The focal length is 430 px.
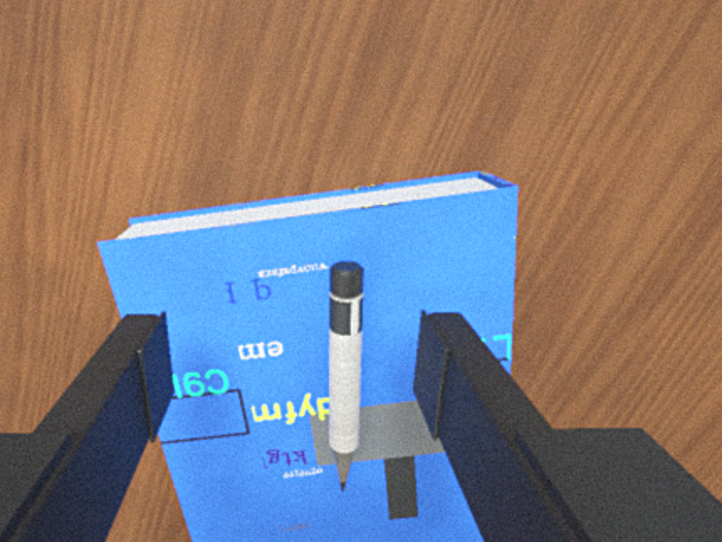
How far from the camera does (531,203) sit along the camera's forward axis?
0.166 metres

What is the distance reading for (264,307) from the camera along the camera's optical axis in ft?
0.449

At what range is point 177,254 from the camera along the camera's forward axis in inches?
4.94

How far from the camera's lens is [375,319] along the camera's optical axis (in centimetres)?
14.4

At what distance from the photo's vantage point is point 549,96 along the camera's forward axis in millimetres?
151

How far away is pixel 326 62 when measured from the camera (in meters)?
0.136

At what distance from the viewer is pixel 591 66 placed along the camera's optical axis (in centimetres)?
15.0

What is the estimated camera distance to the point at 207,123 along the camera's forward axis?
0.137m

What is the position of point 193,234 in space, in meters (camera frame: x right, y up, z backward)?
(-0.052, 0.011, -0.124)

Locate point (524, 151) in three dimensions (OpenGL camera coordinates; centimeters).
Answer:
(5.5, 4.2, -15.8)
